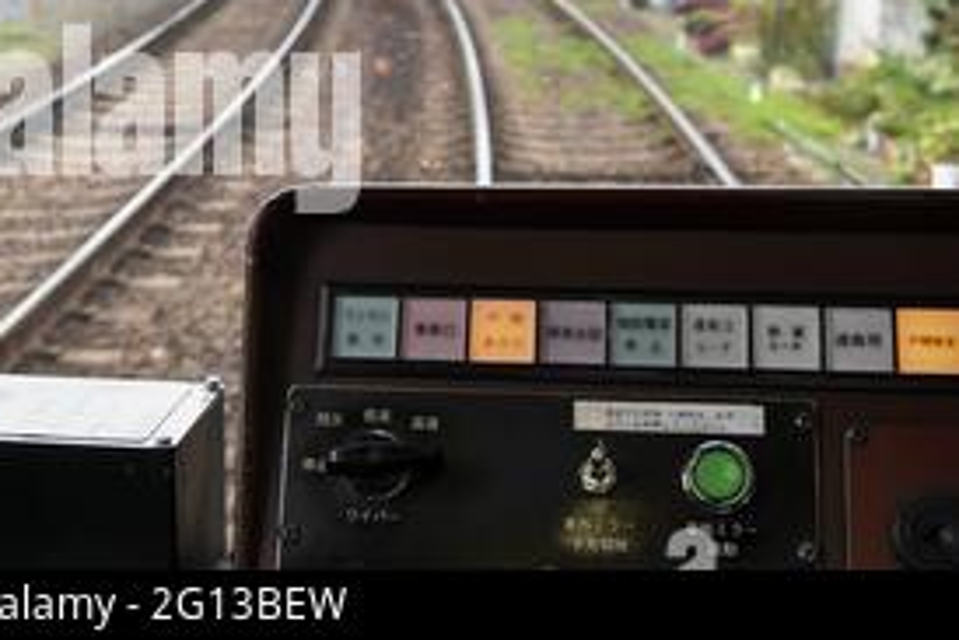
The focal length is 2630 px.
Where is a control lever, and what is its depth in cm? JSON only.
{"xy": [383, 463], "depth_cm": 110.1}
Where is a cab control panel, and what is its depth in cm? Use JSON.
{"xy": [547, 480], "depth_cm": 110.7}
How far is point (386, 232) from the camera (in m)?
1.14
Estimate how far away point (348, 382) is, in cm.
113.5
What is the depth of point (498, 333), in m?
1.13
